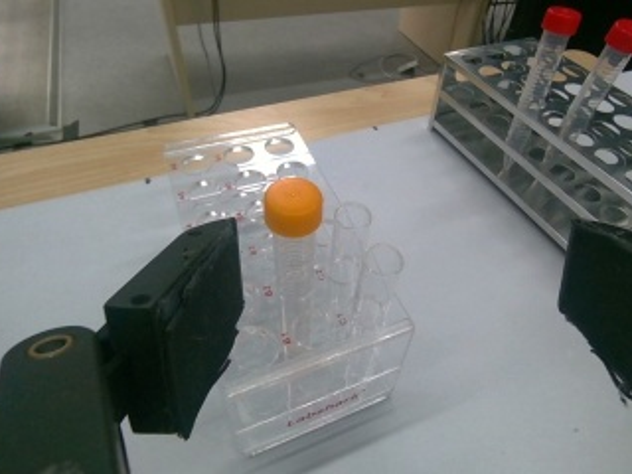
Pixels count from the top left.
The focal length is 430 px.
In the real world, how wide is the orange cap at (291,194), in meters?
0.019 meters
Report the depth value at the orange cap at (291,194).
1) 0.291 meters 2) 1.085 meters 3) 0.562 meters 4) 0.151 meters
4
